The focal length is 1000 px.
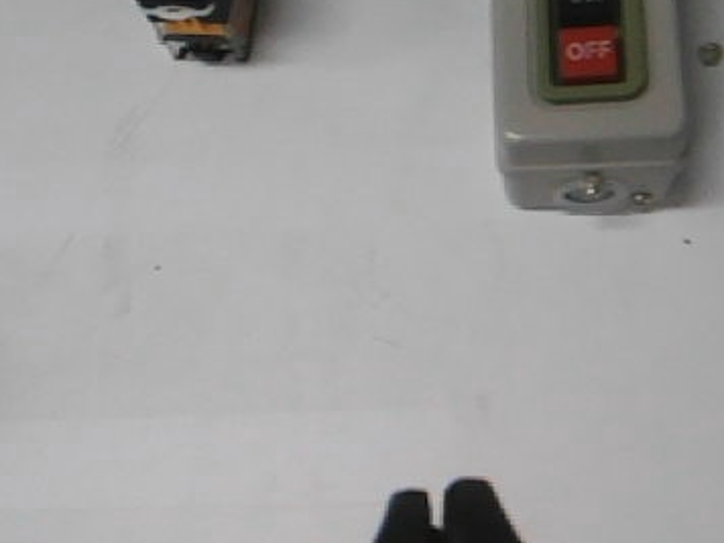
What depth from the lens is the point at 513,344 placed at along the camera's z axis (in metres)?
0.326

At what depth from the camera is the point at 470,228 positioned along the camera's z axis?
0.344 meters

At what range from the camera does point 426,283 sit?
1.111 feet

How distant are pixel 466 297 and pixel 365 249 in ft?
0.131

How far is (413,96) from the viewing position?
1.205 ft

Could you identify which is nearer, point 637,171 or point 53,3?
point 637,171

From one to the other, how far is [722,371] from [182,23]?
0.720 feet

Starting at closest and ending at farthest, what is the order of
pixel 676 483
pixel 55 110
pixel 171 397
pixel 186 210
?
pixel 676 483
pixel 171 397
pixel 186 210
pixel 55 110

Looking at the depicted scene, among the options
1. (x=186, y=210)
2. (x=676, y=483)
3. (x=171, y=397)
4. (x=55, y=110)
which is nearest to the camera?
(x=676, y=483)

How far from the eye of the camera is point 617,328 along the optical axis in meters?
0.322

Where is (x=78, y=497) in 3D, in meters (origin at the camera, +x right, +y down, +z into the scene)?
(-0.090, 0.072, 0.328)

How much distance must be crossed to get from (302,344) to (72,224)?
9.7cm

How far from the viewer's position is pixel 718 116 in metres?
0.345

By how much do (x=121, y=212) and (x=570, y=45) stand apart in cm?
16.9

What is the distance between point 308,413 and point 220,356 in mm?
37

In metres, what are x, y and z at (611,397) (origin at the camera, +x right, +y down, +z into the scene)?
(0.079, 0.040, 0.314)

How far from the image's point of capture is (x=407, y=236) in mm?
346

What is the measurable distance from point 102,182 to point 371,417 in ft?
0.440

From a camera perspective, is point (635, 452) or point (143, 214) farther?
point (143, 214)

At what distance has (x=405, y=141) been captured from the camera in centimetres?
36.1

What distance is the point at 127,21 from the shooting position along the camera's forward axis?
15.67 inches

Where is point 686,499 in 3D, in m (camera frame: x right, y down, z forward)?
(0.099, 0.069, 0.299)
